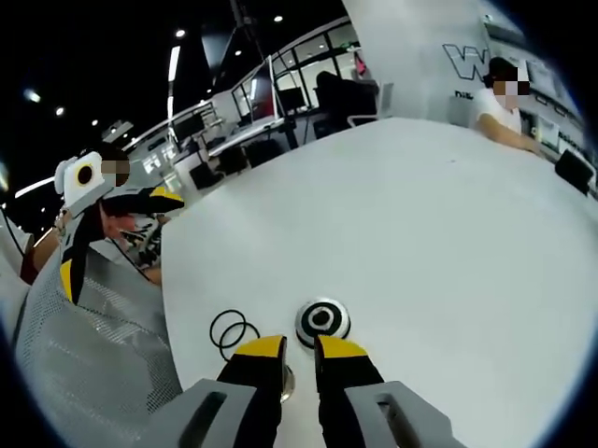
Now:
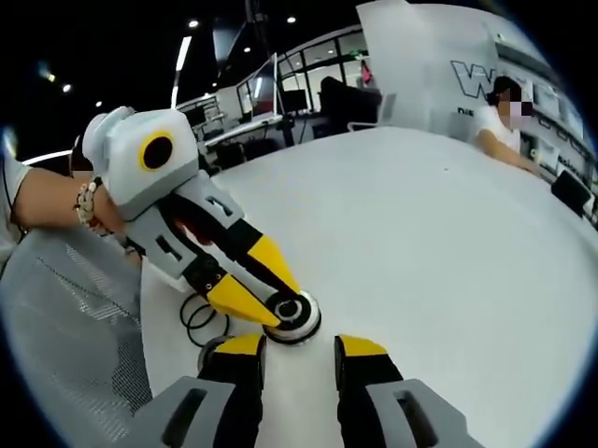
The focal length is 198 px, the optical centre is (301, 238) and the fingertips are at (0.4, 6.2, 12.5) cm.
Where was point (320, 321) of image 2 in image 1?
[350, 327]
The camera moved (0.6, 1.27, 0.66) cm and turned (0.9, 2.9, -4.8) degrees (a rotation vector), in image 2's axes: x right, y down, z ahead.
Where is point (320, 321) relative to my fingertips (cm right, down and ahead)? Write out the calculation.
In image 1: (350, 327)
Lens distortion: too large to triangulate
Depth by eye ≈ 13.2 cm
Right of the camera ≈ 1.4 cm
Down from the camera ≈ 5.9 cm
From the fingertips = (right, down, depth) - fingertips = (1.4, 5.9, 13.2) - (0.4, 6.2, 12.5) = (1.0, -0.3, 0.7) cm
Is that point where the fingertips would close? maybe
